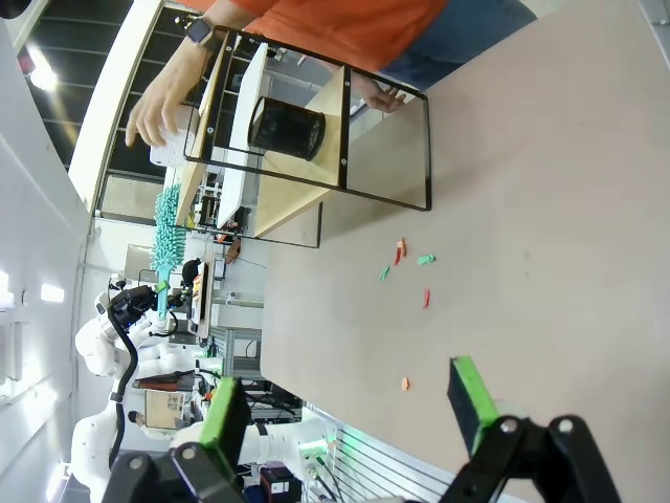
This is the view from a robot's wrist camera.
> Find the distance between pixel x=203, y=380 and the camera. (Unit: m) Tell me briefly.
About 2.59 meters.
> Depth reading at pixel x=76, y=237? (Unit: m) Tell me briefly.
Pixel x=76, y=237 sits about 4.27 meters away.
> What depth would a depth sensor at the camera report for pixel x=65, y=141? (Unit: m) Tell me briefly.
The camera is 4.13 meters from pixel x=65, y=141.
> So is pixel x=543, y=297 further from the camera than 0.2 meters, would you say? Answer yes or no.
yes
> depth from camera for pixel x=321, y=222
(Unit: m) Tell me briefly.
It's 0.91 meters away.
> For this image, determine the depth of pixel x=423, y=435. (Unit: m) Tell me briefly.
About 0.50 meters.
